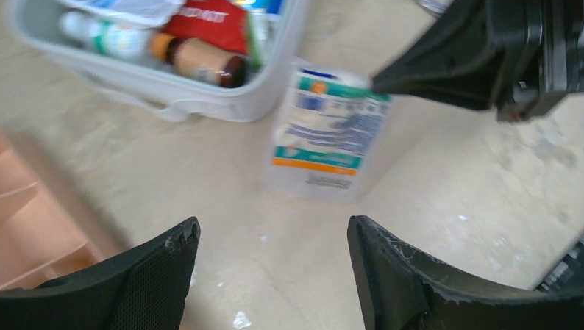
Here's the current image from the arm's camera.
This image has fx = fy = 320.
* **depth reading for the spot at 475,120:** 35.2 centimetres
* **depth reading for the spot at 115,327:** 7.9 centimetres
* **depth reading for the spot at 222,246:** 33.0 centimetres
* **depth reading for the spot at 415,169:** 34.2 centimetres
